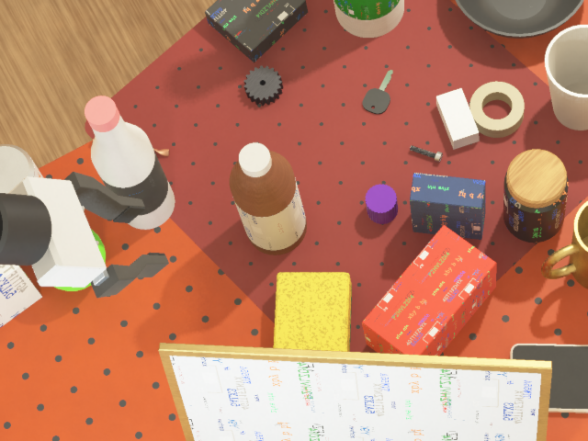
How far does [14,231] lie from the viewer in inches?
50.65

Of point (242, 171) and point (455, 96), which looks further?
point (455, 96)

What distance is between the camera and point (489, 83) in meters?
1.74

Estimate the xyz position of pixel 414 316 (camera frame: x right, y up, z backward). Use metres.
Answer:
(0.117, -0.093, -1.596)

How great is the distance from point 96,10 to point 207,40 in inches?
39.47

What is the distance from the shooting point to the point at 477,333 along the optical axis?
1659 mm

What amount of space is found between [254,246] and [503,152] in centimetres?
28.0

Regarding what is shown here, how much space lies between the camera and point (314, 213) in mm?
1726

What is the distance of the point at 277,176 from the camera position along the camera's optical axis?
1583 millimetres

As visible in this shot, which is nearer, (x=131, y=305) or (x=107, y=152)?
(x=107, y=152)

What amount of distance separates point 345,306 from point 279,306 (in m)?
0.07

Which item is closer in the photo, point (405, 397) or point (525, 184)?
point (405, 397)

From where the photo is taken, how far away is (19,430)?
5.490 feet

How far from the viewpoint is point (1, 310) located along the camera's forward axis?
1.69 m

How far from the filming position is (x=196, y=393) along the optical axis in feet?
4.98

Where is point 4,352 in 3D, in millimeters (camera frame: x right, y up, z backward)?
(-300, -137, -1706)

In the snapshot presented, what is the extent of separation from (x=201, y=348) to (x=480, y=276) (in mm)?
308
